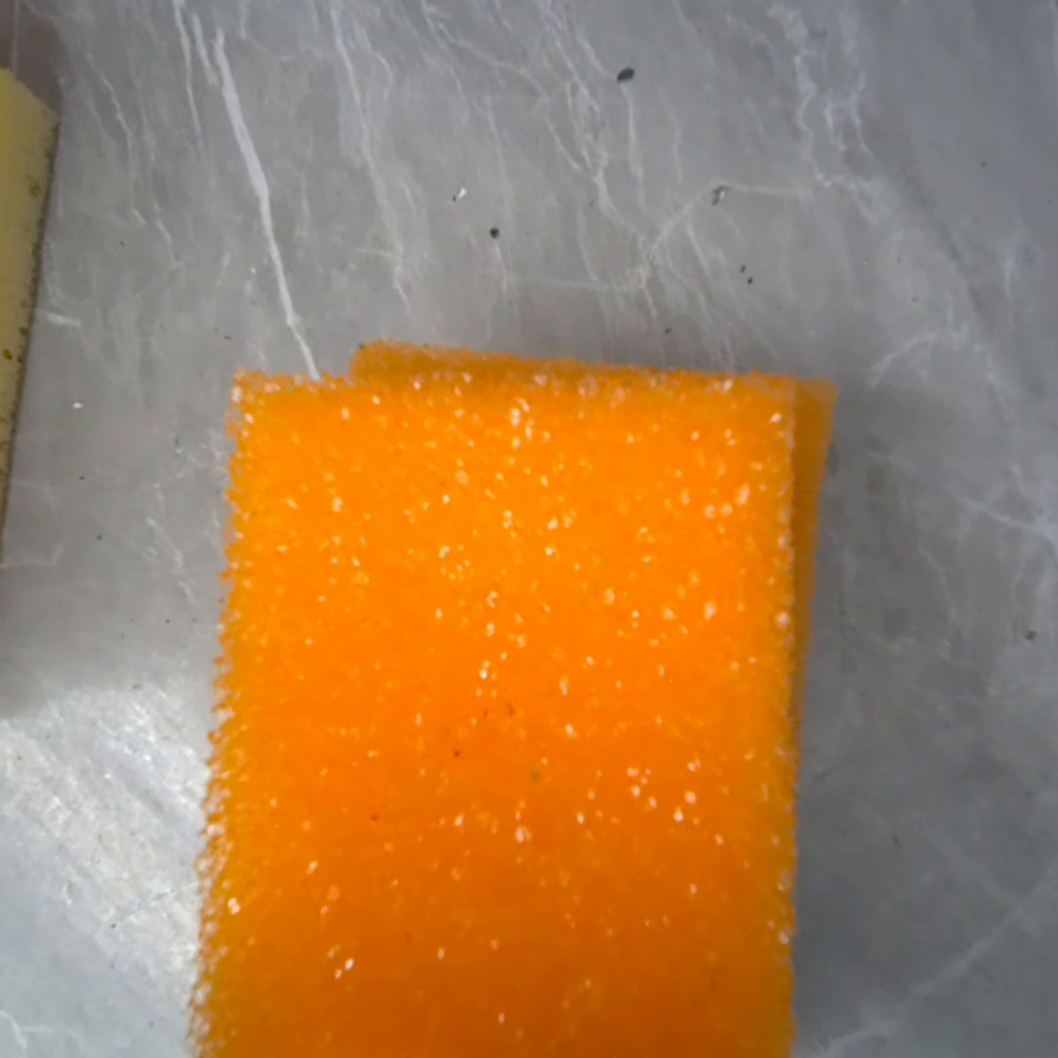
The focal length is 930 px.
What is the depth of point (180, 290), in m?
0.183
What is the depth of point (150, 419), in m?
0.182
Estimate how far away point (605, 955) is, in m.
0.104
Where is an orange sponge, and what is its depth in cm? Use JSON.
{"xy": [498, 978], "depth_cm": 10.4}
